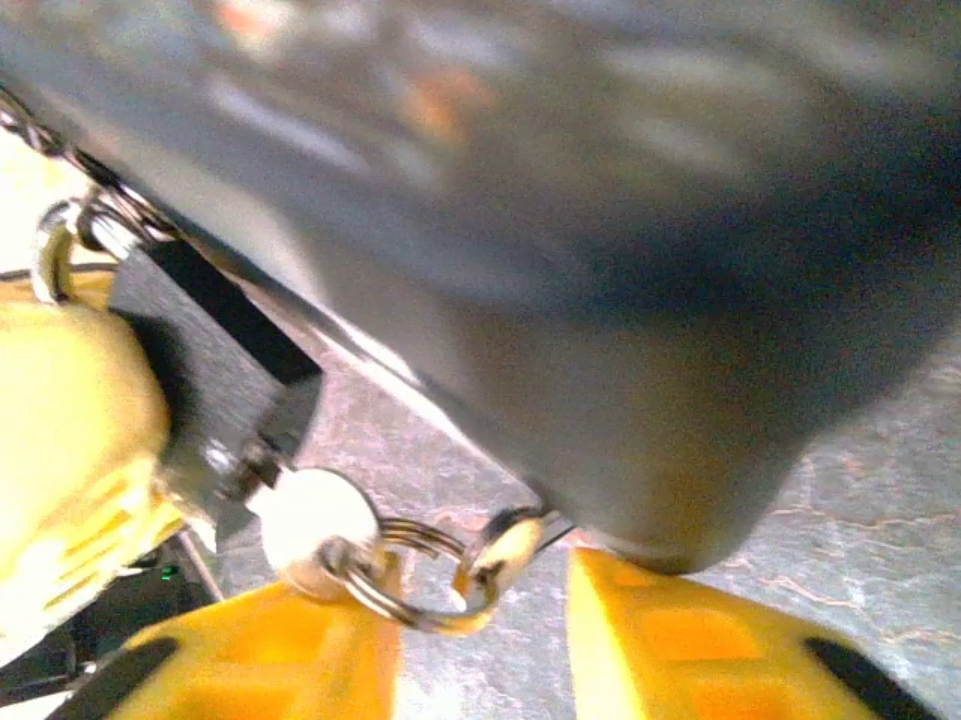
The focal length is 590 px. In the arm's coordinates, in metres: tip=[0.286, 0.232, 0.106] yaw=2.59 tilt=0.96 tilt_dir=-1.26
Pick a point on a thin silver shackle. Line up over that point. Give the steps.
Thin silver shackle: pixel (56, 255)
Where the gripper would land: (738, 515)
Gap right in the picture ~ -0.026 m
Gap up in the picture ~ 0.048 m
Picture right, in the arm's axes = (cos(yaw), sin(yaw)) = (cos(2.59), sin(2.59)) = (-0.852, 0.524)
Picture up, in the arm's axes = (-sin(yaw), cos(yaw)) = (-0.524, -0.852)
Move = gap right * picture right + gap up * picture up = -0.026 * (-0.852, 0.524) + 0.048 * (-0.524, -0.852) = (-0.003, -0.055) m
New position = tip + move = (0.286, 0.232) + (-0.003, -0.055) = (0.283, 0.177) m
Distance to move = sqrt((-0.003)**2 + (-0.055)**2) = 0.055 m
Lined up already (within 0.02 m)? 0.055 >= 0.02, so no
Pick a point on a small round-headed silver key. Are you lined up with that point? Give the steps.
Small round-headed silver key: pixel (313, 518)
Where the gripper would land: (738, 515)
Gap right in the picture ~ -0.001 m
Gap up in the picture ~ 0.013 m
Picture right, in the arm's axes = (cos(yaw), sin(yaw)) = (cos(2.59), sin(2.59)) = (-0.852, 0.524)
Picture up, in the arm's axes = (-sin(yaw), cos(yaw)) = (-0.524, -0.852)
Move = gap right * picture right + gap up * picture up = -0.001 * (-0.852, 0.524) + 0.013 * (-0.524, -0.852) = (-0.006, -0.012) m
New position = tip + move = (0.286, 0.232) + (-0.006, -0.012) = (0.280, 0.220) m
Distance to move = sqrt((-0.006)**2 + (-0.012)**2) = 0.013 m
Lined up (within 0.02 m)? 0.013 < 0.02, so yes
